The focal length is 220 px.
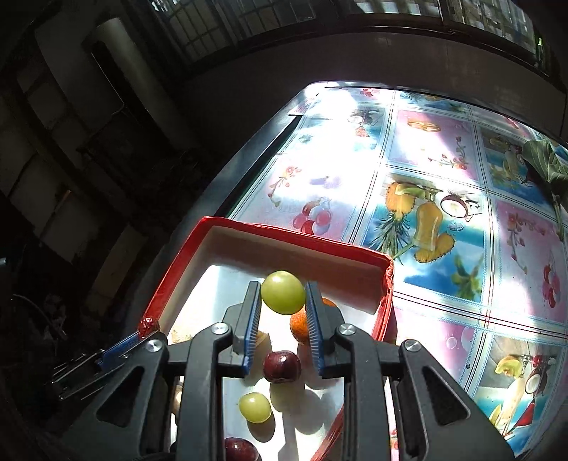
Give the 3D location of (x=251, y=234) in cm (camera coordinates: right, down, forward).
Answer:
(-2.9, 0.1, 21.4)

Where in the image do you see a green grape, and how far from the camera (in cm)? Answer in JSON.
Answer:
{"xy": [283, 293], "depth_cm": 11.1}

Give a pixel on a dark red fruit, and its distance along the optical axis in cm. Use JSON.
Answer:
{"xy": [281, 366], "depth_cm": 12.9}

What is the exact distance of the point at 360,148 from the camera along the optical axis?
261 mm

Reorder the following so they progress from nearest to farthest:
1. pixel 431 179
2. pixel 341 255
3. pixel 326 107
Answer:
pixel 341 255 < pixel 431 179 < pixel 326 107

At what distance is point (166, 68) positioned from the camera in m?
1.167

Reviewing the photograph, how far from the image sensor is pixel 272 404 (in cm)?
13.0

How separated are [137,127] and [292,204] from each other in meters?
1.578

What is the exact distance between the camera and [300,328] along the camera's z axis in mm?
134

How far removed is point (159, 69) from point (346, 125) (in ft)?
5.646

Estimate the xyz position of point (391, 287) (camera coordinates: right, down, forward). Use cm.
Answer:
(7.4, 3.6, 13.0)

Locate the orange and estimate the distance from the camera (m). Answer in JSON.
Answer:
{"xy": [300, 325], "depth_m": 0.134}

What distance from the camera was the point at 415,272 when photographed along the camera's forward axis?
0.511ft

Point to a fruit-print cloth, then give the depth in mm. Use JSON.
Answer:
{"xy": [444, 213], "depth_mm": 172}

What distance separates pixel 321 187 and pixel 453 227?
15.2 cm

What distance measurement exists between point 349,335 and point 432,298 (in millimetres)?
115

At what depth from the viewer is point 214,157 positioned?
175.1 cm

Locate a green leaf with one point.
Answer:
(547, 163)

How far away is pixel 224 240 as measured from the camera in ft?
0.768

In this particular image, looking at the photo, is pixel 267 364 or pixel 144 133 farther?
pixel 144 133

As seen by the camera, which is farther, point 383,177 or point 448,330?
point 383,177

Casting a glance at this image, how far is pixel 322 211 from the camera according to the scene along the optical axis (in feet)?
0.735
